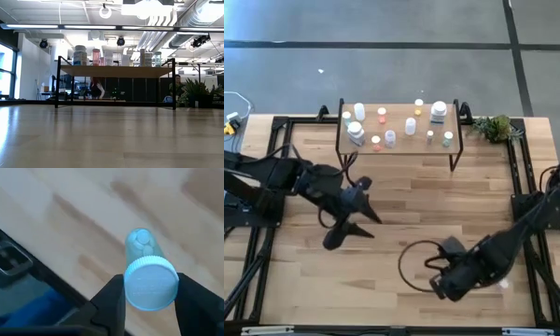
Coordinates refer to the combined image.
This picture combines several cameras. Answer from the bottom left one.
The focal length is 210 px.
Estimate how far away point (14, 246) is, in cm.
27.8
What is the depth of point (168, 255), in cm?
24.1
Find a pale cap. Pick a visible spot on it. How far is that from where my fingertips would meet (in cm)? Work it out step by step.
Where the fingertips would meet: at (151, 282), depth: about 10.9 cm
Pale cap: at (150, 283), depth: about 9.5 cm
Ahead = object depth - fingertip depth = 9.5 - 10.9 = -1.4 cm
Right of the fingertips: about -0.2 cm
Down from the fingertips: about -0.2 cm
Distance = sqrt(ahead^2 + right^2 + down^2) = sqrt((-1.4)^2 + (-0.2)^2 + (-0.2)^2) = 1.4 cm
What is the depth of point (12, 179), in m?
0.263
